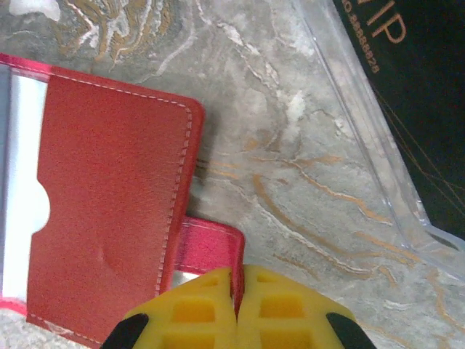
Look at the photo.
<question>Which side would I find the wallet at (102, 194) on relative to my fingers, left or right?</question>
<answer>Left, as far as I can tell.</answer>
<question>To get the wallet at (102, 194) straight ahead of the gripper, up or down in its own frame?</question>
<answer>Move up.</answer>
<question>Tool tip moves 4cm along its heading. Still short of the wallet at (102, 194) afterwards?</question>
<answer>No.</answer>
